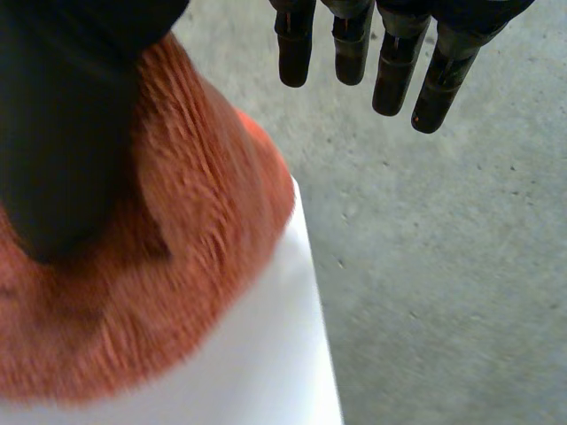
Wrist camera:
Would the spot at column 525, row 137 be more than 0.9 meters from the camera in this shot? no
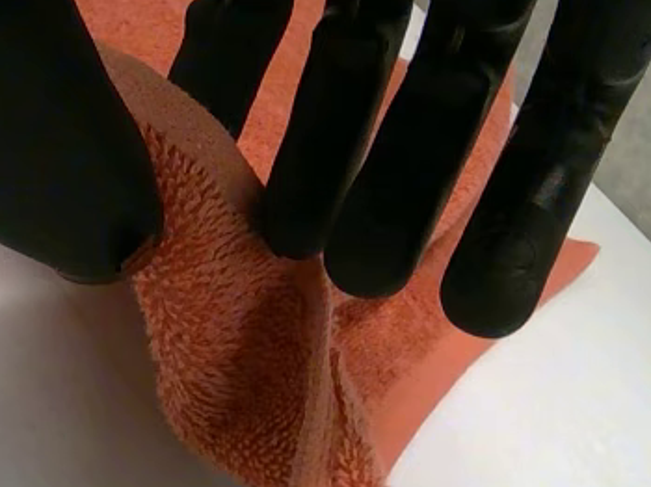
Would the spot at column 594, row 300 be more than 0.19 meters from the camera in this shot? yes
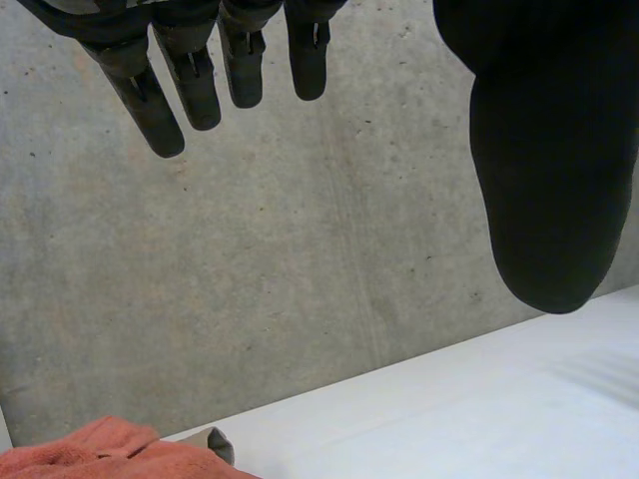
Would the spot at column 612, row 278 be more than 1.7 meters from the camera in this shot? no
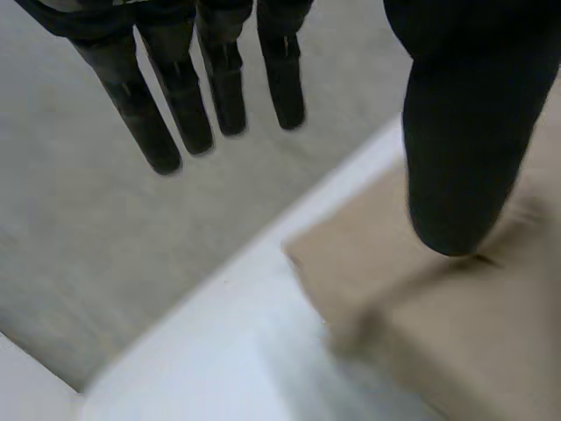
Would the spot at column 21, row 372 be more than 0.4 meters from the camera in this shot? yes
